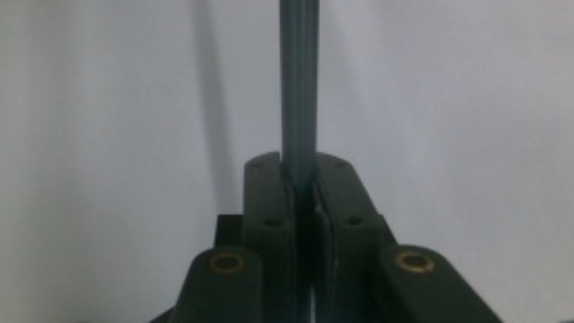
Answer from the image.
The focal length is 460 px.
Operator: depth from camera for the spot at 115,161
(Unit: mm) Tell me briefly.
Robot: Roughly 149 mm from the viewpoint.
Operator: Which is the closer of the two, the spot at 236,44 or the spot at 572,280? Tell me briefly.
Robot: Closer: the spot at 572,280
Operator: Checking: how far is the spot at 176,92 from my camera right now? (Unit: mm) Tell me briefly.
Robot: It's about 161 mm away.
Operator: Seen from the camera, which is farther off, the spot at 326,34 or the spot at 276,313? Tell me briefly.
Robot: The spot at 326,34, it's more distant.
